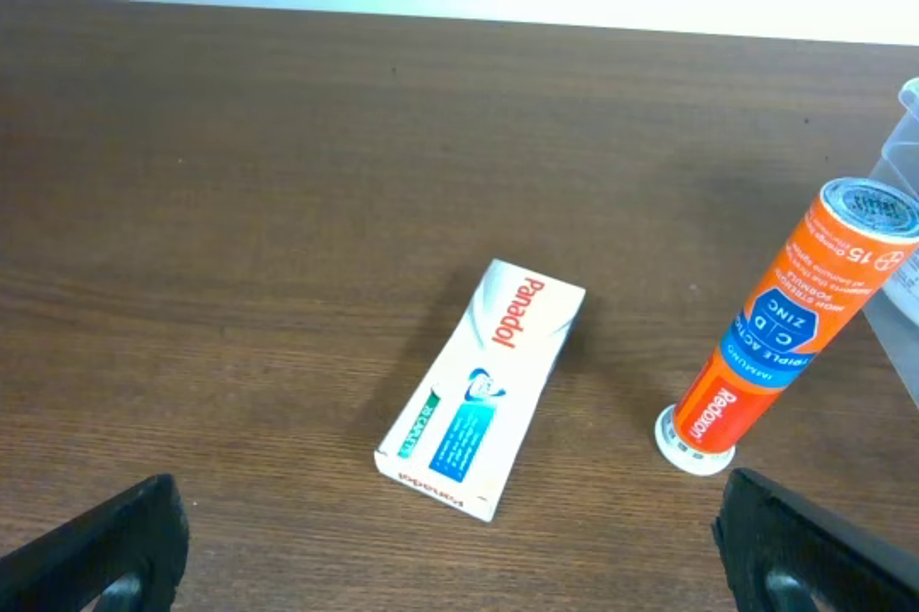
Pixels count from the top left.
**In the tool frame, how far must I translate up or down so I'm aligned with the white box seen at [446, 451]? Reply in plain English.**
The up/down offset of the white box seen at [446, 451] from the tool axis, in the end effector's frame, is 72 millimeters down.

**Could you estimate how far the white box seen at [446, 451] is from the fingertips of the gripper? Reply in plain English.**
Straight-line range from the fingertips to the white box seen at [446, 451]: 121 millimeters.

